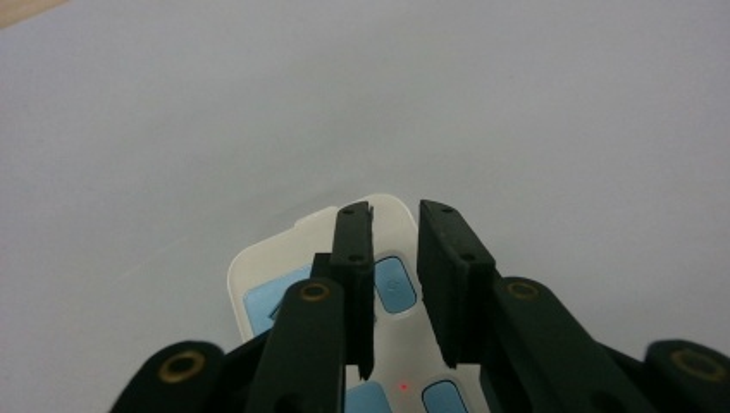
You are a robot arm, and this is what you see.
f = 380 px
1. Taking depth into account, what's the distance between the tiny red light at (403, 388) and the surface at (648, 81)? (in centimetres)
16.5 centimetres
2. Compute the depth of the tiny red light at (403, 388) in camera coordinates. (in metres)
0.117 metres
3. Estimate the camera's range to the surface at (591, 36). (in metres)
0.170 metres
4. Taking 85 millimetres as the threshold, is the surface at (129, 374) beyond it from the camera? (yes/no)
Yes
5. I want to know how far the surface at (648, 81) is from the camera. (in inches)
6.4 inches
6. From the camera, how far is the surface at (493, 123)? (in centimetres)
16.6 centimetres
